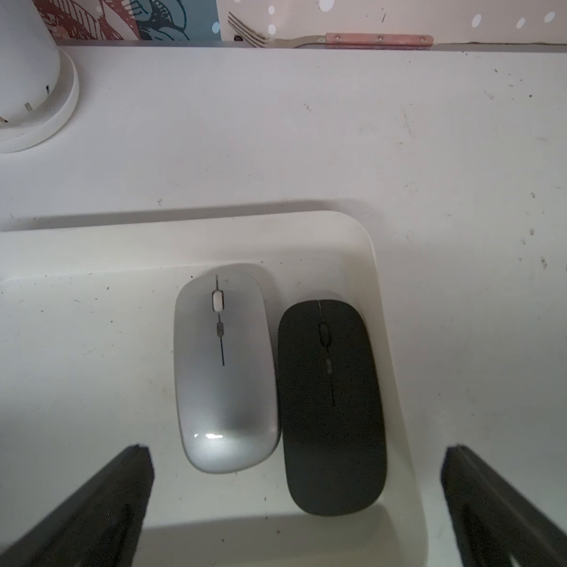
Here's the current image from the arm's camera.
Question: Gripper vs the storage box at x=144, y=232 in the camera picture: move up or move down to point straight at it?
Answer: up

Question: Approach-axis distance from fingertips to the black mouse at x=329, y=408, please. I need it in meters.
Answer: about 0.066 meters

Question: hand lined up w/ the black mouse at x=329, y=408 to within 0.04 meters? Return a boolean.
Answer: false

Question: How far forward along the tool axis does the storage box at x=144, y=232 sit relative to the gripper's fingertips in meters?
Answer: about 0.131 meters

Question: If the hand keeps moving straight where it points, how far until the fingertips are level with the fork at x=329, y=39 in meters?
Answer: about 0.357 meters

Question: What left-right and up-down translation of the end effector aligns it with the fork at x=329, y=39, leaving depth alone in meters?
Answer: 0.036 meters right, 0.153 meters up

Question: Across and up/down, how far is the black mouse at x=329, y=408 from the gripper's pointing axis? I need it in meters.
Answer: 0.019 meters right, 0.050 meters down

